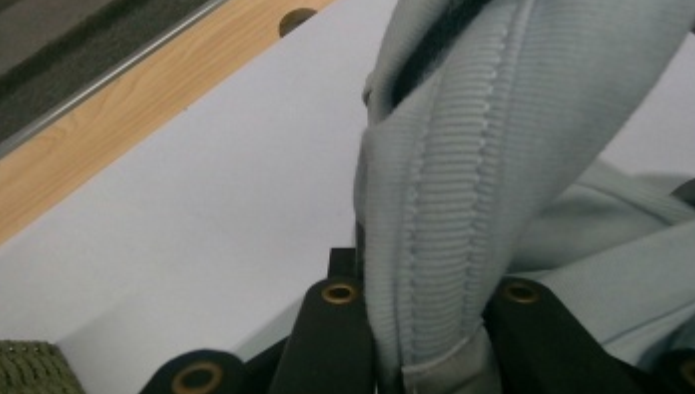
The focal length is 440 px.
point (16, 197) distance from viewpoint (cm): 41.5
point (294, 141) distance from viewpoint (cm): 38.6
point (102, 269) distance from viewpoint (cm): 36.2
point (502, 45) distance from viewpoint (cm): 6.2
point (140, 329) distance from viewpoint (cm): 34.2
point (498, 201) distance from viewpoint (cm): 6.6
